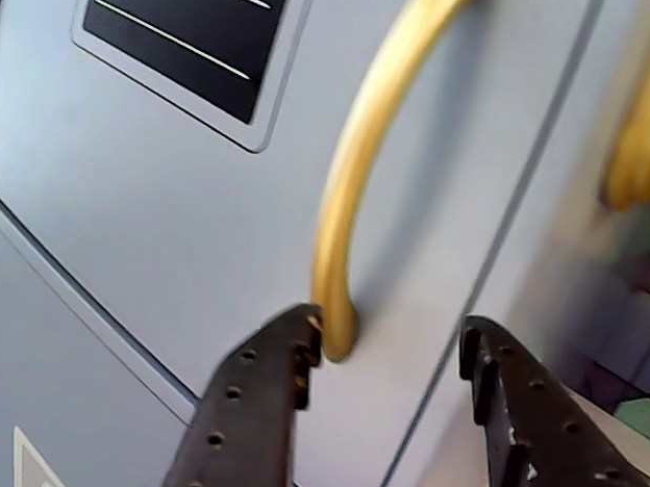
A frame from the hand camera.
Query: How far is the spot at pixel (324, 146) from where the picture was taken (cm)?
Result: 22.3 cm.
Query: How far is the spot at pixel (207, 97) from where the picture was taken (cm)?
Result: 25.4 cm.
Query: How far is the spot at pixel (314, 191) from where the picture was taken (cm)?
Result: 23.0 cm.
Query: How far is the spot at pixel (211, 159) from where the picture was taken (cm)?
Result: 25.9 cm.
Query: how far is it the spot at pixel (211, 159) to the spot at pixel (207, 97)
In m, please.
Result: 0.023 m.
